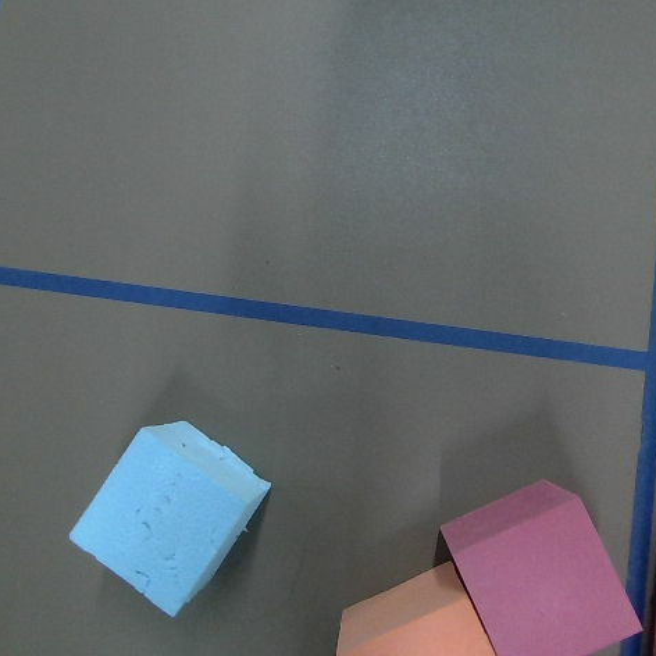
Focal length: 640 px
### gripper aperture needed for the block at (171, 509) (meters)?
Close to 0.061 meters.

